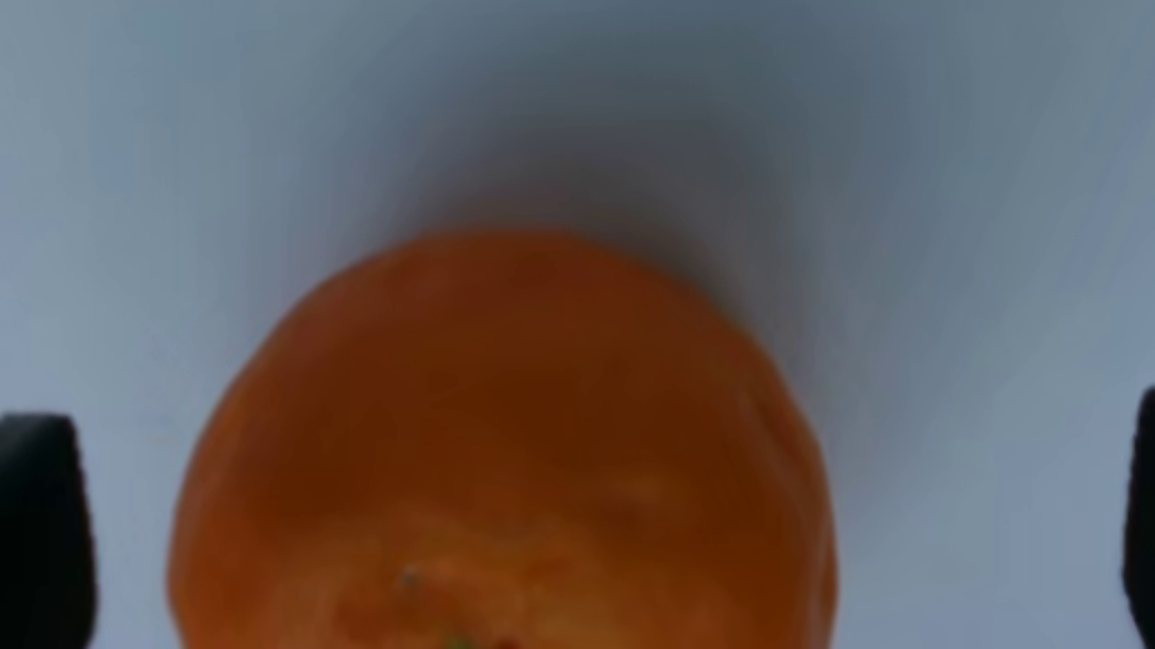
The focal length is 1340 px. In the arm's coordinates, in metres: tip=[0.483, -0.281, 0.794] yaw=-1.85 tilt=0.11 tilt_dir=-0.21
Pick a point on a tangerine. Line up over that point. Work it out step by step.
Tangerine: at (502, 455)
Going straight down, the gripper lands at: (608, 401)
Error right in the picture ~ -0.010 m
Error up in the picture ~ -0.004 m
Picture right, in the arm's axes = (cos(yaw), sin(yaw)) = (cos(-1.85), sin(-1.85)) = (-0.276, -0.961)
Picture up, in the arm's axes = (-sin(yaw), cos(yaw)) = (0.961, -0.276)
Move = error right * picture right + error up * picture up = -0.010 * (-0.276, -0.961) + (-0.004) * (0.961, -0.276) = (-0.001, 0.011) m
New position = tip + move = (0.483, -0.281) + (-0.001, 0.011) = (0.482, -0.270) m
Distance to move = sqrt((-0.001)**2 + 0.011**2) = 0.011 m
Lined up before moving (within 0.02 m)? 0.011 < 0.02, so yes
